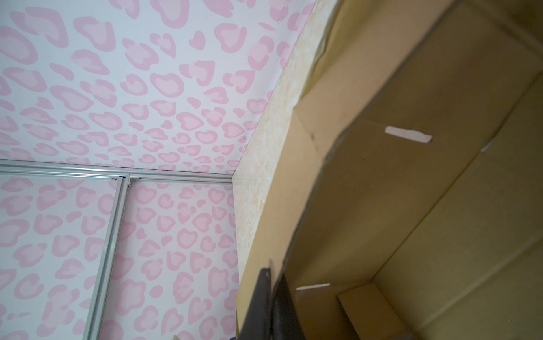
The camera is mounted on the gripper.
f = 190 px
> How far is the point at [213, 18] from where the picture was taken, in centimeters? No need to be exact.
Roughly 36 centimeters
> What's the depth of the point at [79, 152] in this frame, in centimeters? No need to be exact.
Roughly 61 centimeters
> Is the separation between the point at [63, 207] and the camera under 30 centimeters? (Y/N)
N
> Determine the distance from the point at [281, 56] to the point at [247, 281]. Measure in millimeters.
Roughly 452 millimeters
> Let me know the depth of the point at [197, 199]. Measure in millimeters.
Roughly 789 millimeters
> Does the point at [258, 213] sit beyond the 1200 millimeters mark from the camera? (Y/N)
N
